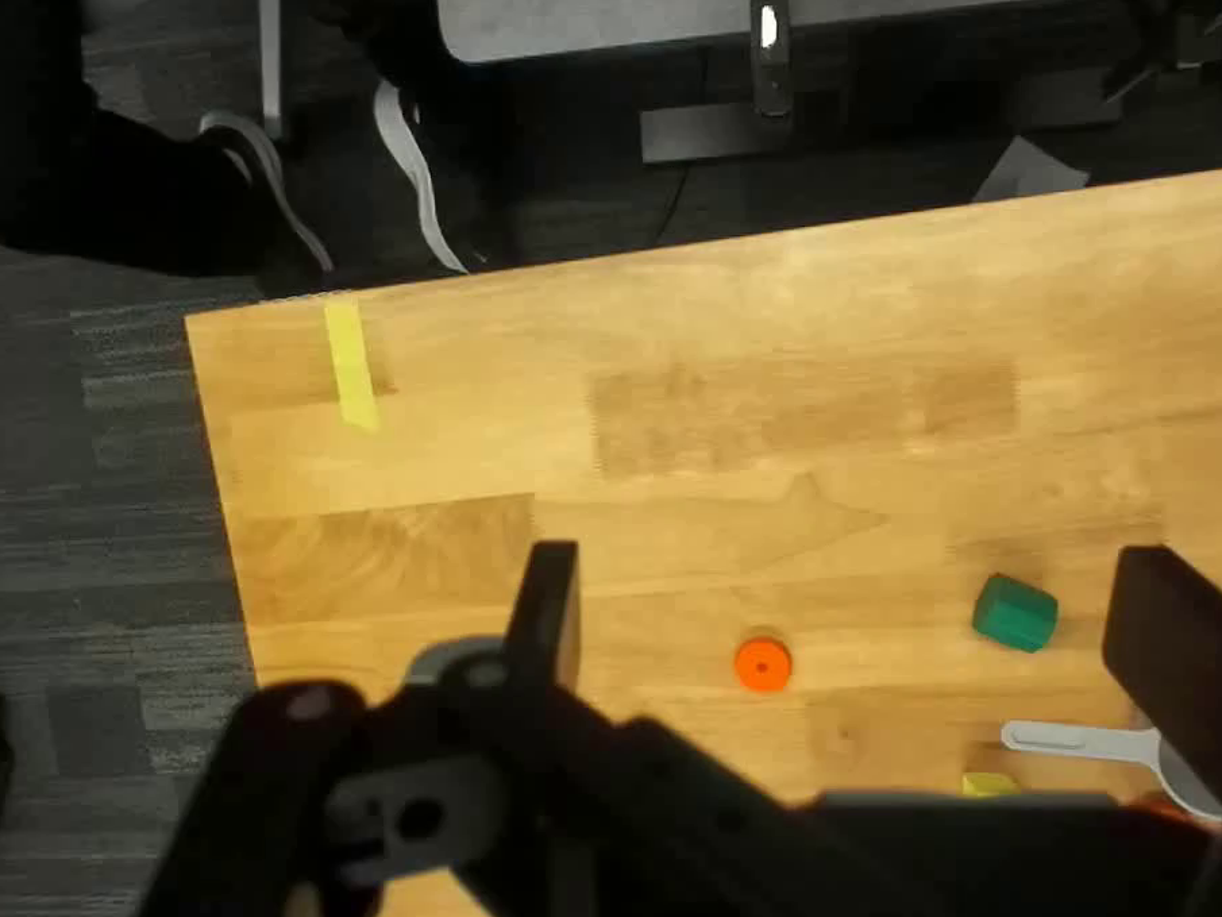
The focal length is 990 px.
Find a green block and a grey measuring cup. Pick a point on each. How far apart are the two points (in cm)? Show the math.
Green block: at (1016, 609), depth ≈ 59.9 cm
Grey measuring cup: at (1034, 738), depth ≈ 63.6 cm
Difference across the image ≈ 9.1 cm
Depth difference = 63.6 - 59.9 = 3.7 cm
Straight-line distance = √(difference across the image² + depth difference²) = √(9.1² + 3.7²) = 9.8 cm
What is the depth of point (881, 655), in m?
0.65
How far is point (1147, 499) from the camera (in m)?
0.61
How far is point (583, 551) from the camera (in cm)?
67.3
